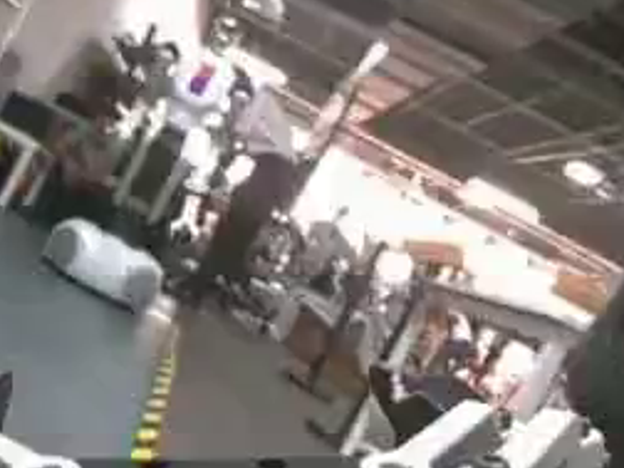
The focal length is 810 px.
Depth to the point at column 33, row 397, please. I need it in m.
2.037 m
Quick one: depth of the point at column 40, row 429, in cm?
184.0 cm
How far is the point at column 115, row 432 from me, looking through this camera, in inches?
85.9 in
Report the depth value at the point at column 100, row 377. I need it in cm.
267.0 cm
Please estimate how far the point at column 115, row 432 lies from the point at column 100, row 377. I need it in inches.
20.5 in
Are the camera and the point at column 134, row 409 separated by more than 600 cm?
nope
